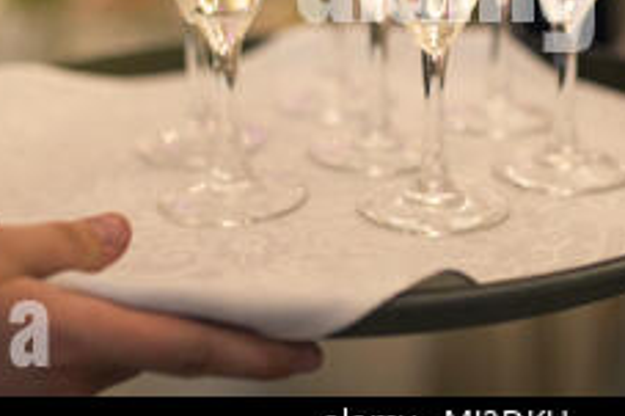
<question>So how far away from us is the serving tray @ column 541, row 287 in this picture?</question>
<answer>66.9 centimeters.</answer>
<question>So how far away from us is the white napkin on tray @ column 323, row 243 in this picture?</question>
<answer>72.7 centimeters.</answer>
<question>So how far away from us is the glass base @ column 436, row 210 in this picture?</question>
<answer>75.0 centimeters.</answer>
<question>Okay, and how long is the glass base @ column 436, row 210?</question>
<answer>6.5 centimeters.</answer>
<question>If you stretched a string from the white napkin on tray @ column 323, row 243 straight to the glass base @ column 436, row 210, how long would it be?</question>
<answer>5.4 centimeters.</answer>
